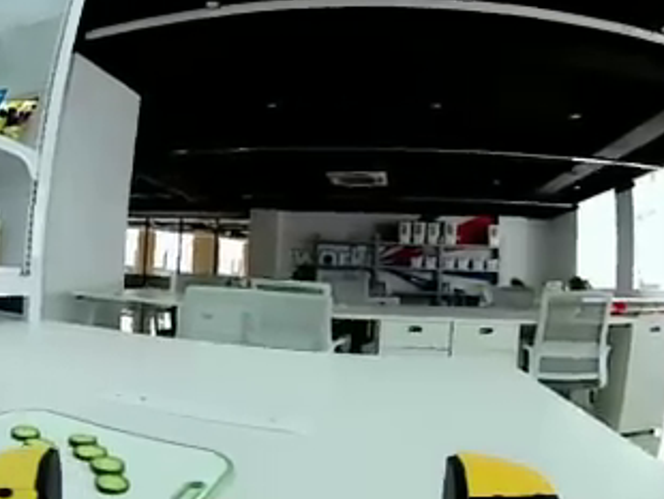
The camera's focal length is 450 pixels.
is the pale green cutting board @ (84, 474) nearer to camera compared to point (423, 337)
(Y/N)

Y

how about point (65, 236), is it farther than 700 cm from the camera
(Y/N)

N

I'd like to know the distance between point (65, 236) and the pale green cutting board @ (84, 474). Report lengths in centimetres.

289.3 cm or so.

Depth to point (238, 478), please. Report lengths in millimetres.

Roughly 387 mm from the viewpoint.

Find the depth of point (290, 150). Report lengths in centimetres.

Roughly 548.0 cm from the viewpoint.

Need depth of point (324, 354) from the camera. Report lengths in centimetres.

About 113.5 cm from the camera.

